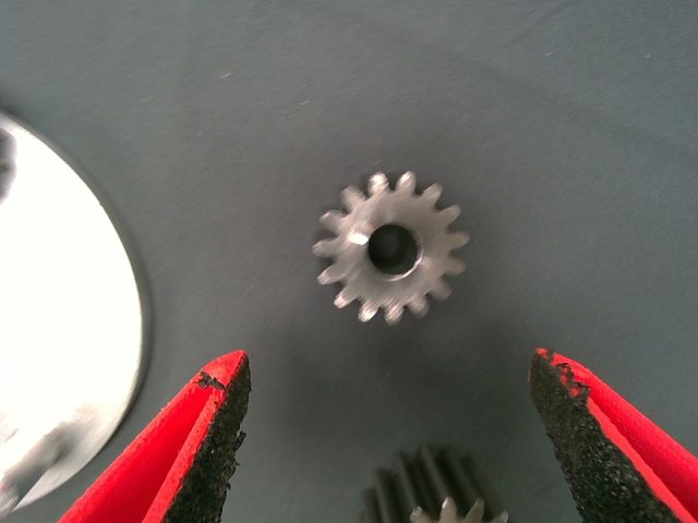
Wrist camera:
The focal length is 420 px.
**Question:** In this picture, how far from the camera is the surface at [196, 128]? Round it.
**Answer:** Approximately 12 centimeters

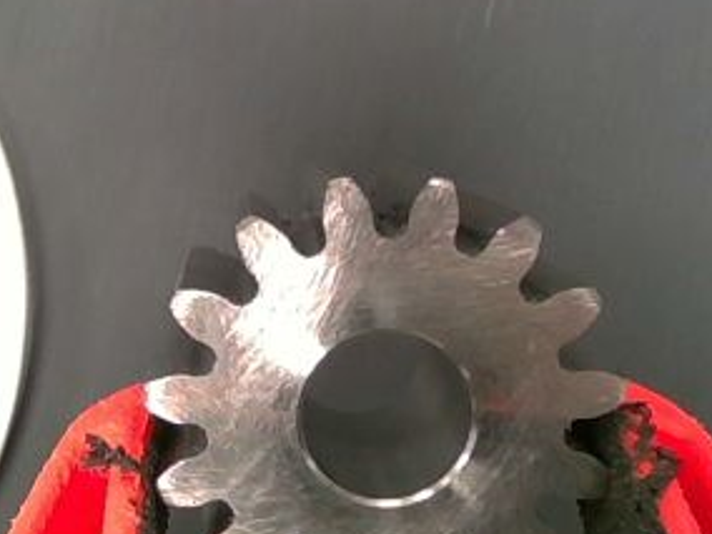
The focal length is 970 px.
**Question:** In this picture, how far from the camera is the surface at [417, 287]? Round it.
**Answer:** Approximately 8 centimeters

